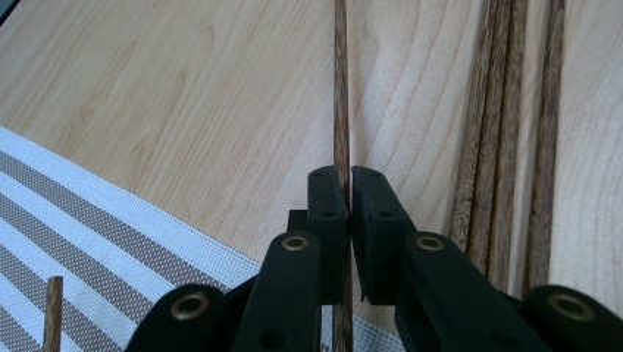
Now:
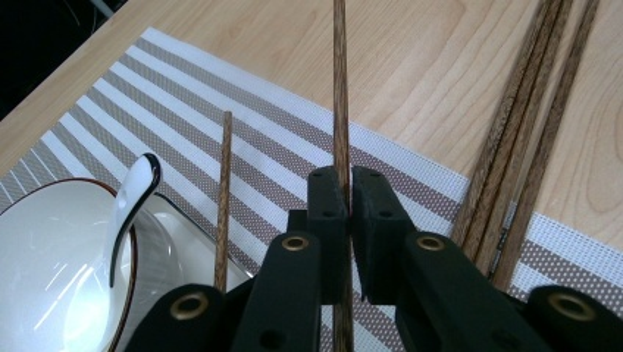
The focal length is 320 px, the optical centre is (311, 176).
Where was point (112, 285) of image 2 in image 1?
out of view
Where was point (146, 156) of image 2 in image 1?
out of view
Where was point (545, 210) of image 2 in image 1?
out of view
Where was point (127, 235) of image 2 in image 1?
out of view
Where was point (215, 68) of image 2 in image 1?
[63, 175]
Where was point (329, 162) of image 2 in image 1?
hidden
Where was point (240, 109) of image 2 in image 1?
[96, 242]
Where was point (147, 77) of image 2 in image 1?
out of view
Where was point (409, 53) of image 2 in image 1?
[312, 126]
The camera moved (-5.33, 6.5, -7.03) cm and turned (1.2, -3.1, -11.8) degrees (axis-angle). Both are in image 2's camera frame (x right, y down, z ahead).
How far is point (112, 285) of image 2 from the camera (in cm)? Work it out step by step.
Same point in image 1: out of view, so can't triangulate
Depth by eye ~ 14.4 cm
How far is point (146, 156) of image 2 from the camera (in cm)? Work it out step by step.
Same point in image 1: out of view, so can't triangulate
Depth by eye ~ 12.0 cm
